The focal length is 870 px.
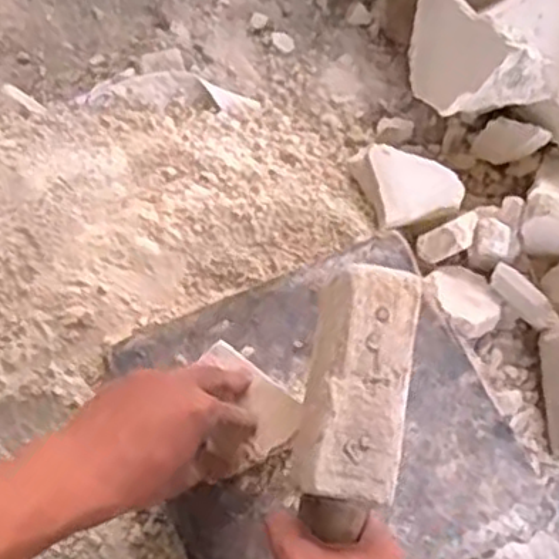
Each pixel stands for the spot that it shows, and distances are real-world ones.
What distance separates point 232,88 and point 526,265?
0.307 metres

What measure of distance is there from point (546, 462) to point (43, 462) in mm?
414

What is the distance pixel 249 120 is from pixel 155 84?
0.092 m

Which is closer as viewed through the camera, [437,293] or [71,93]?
[437,293]

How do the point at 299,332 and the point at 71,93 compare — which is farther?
the point at 71,93

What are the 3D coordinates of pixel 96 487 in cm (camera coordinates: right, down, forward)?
(-9.7, 11.0, 45.4)

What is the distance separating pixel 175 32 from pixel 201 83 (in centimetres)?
7.1

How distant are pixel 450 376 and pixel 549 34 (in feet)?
0.993

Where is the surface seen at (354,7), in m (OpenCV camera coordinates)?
(0.072, -0.260, 0.845)

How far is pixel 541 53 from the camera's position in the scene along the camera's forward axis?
0.721 meters

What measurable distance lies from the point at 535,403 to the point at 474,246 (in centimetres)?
13.4

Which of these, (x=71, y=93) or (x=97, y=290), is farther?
(x=71, y=93)

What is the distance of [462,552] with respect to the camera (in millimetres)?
592

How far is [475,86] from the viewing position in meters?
0.736

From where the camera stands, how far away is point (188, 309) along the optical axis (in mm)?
673

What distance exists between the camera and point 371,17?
844 mm

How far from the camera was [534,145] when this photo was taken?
758mm

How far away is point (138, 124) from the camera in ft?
2.471

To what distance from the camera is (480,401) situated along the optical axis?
2.068ft

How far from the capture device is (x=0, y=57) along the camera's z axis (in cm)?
84.5

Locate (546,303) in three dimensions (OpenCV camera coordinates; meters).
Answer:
(0.209, 0.019, 0.685)
